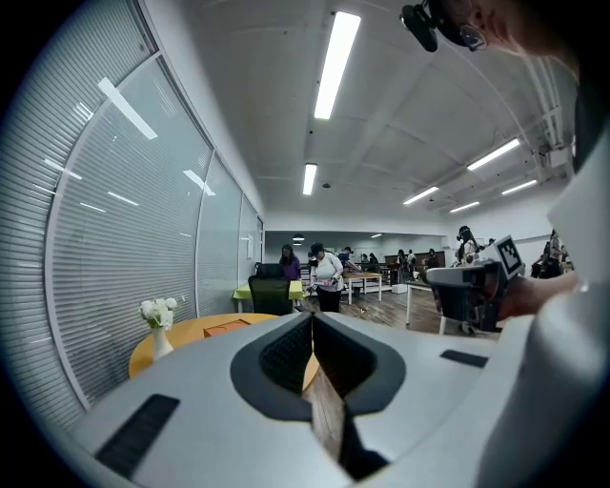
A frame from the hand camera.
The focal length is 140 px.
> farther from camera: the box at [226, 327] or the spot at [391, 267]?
the spot at [391, 267]
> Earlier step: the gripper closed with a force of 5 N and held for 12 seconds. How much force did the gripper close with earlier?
It closed with a force of 5 N.
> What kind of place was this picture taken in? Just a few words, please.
A large open workspace
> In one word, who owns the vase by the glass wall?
Unknown
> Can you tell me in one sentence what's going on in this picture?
A fisheye view past a gripper's dark jaws shows a bright room with a glass partition, white flowers on a round yellow-orange table, and several people around tables in the background.
